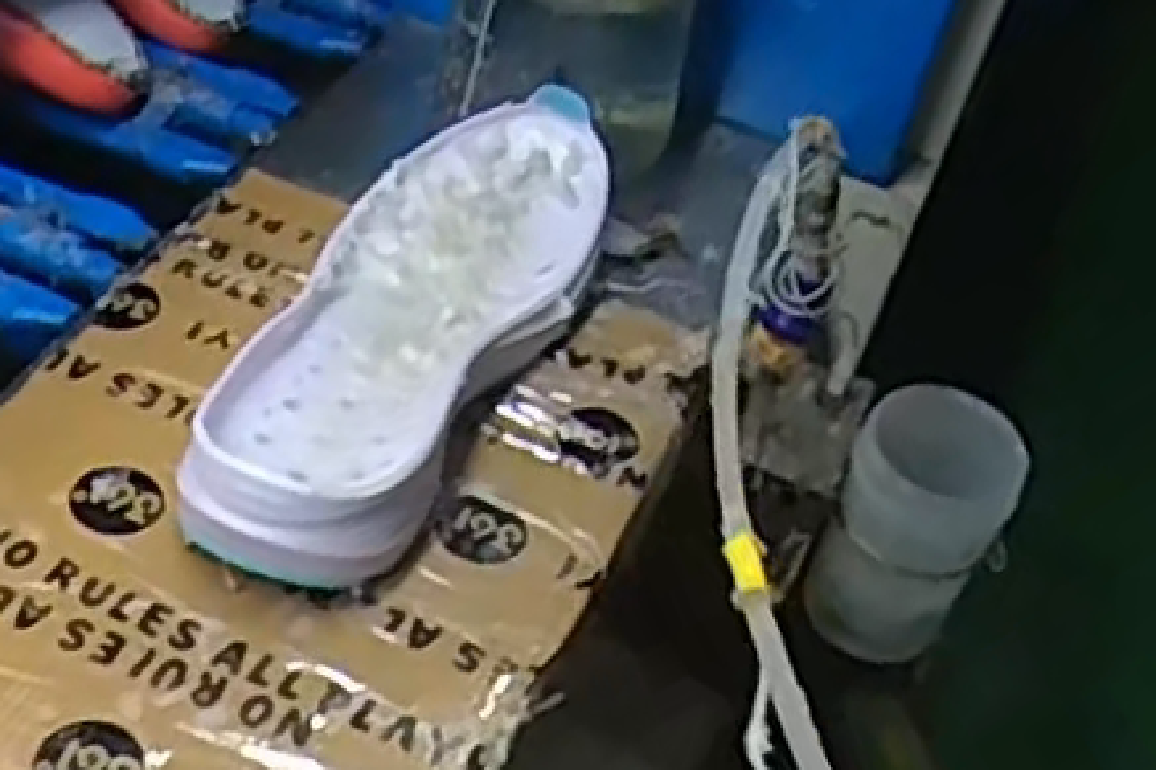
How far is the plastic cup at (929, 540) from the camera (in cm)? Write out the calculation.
Opposite edges: (971, 393), (843, 651)
True size ≈ 13.8 cm
Size in the image = √((971 - 843)² + (651 - 393)²) = 288 px
Focal length ≈ 1570 px
Distance = focal length × true size / size in the image = 1570 × 13.8 / 288 = 75.2 cm
